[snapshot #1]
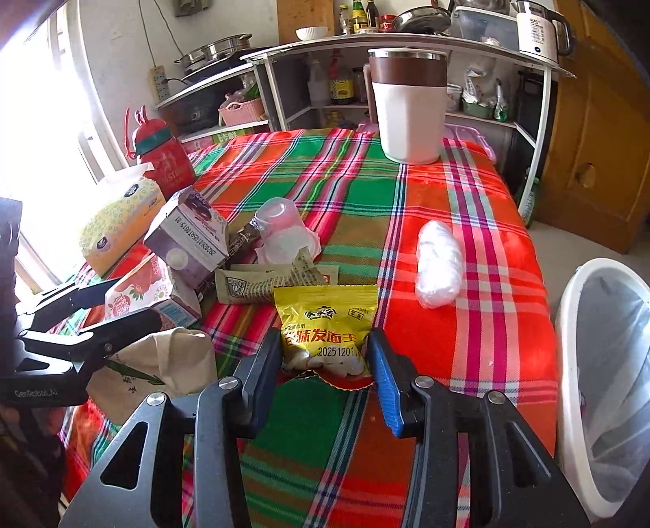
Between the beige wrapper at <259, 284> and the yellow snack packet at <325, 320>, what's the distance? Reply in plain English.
The beige wrapper at <259, 284> and the yellow snack packet at <325, 320> are 6 centimeters apart.
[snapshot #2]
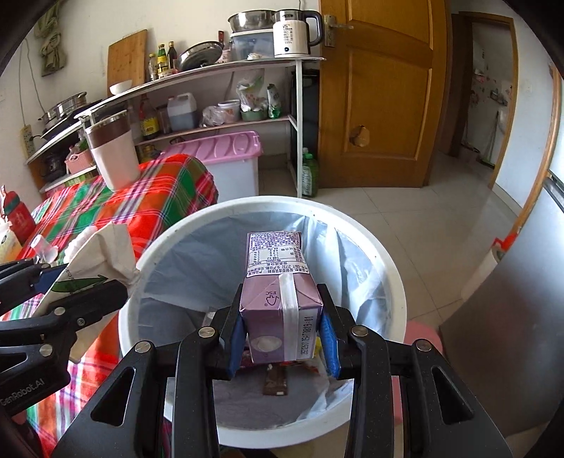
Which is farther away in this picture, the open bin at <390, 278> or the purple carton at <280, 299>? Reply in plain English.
Given the open bin at <390, 278> and the purple carton at <280, 299>, the farther one from the lens is the open bin.
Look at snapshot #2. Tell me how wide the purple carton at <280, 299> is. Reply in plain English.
To fit around the purple carton at <280, 299>, the fingers should spread 4 centimeters.
